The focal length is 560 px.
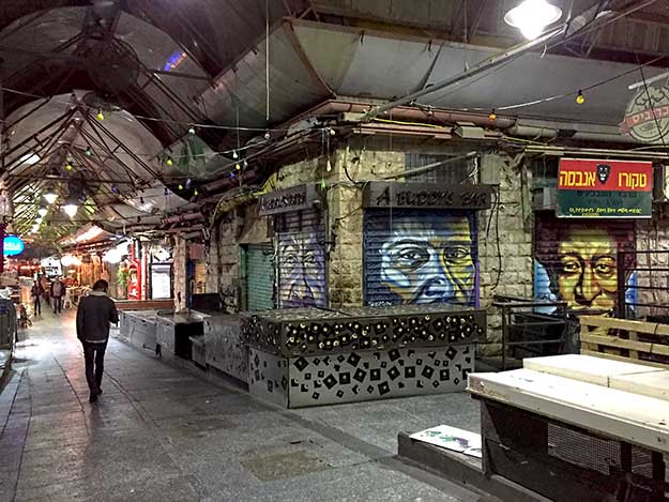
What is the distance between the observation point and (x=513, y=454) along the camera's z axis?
4.20 metres

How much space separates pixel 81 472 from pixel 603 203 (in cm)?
1019

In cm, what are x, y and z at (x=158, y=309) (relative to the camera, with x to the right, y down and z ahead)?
(-570, 191, 1822)

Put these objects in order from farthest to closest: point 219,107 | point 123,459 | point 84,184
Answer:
point 84,184 > point 219,107 > point 123,459

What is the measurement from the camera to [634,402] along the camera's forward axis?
339 cm

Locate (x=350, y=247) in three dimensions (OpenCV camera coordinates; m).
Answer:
(0.28, -0.06, 9.95)

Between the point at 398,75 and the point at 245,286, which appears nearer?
the point at 398,75

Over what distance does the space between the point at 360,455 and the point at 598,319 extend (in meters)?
3.56

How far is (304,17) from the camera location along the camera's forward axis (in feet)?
29.8

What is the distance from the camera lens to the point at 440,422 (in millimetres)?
6645

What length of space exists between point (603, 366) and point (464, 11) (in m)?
7.29

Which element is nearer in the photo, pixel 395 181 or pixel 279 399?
pixel 279 399

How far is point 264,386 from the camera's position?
802 cm

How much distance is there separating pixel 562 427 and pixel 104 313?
24.2 feet

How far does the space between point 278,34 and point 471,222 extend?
15.9 feet

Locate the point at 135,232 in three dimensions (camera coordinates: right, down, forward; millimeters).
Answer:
(-8311, -760, 23422)

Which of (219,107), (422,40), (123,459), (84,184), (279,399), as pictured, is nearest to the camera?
(123,459)

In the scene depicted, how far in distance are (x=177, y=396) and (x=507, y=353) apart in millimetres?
5847

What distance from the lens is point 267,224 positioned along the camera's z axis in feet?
42.1

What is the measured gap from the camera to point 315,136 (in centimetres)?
989

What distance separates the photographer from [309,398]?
7.46 metres

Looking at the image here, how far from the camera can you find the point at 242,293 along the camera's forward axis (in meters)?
14.4

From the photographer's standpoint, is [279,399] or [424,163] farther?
[424,163]
